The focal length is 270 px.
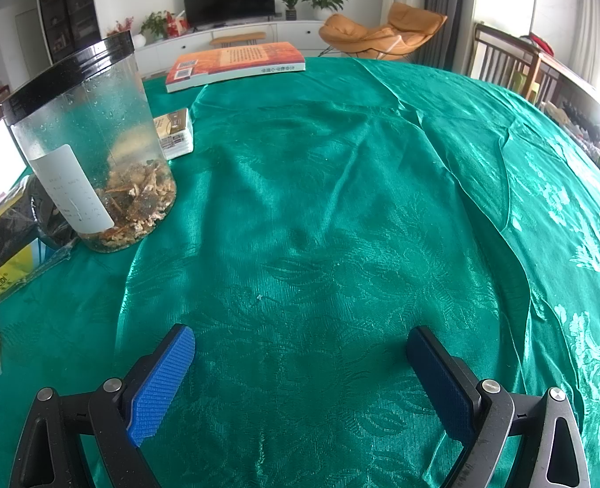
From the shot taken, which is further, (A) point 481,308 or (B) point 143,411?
(A) point 481,308

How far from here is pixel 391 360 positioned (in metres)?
0.104

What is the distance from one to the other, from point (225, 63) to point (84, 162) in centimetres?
33.3

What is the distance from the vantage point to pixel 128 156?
0.397 ft

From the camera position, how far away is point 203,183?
17.7 centimetres

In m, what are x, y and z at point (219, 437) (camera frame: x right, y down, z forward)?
(-0.032, 0.076, 0.084)

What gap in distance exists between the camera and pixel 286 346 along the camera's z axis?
0.359ft

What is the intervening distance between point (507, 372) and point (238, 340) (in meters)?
0.131

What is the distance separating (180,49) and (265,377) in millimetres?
2917

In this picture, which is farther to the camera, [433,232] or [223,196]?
[223,196]

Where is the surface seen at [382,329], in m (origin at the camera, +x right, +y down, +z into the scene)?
(0.037, 0.038, 0.113)

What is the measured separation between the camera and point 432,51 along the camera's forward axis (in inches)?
70.33

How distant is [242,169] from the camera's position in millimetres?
184

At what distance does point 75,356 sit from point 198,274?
3.47 inches

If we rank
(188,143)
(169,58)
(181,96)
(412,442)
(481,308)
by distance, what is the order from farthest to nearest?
1. (169,58)
2. (181,96)
3. (188,143)
4. (481,308)
5. (412,442)

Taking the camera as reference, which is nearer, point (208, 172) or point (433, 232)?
point (433, 232)

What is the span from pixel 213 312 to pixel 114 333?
57mm

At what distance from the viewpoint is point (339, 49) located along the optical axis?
1.505 meters

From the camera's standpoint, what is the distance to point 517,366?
3.62 inches

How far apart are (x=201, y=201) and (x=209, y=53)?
0.399 m

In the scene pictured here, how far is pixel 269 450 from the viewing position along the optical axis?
8.2 cm

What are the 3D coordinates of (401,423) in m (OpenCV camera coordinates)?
(0.041, 0.072, 0.086)

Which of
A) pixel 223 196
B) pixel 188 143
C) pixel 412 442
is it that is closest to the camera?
pixel 412 442
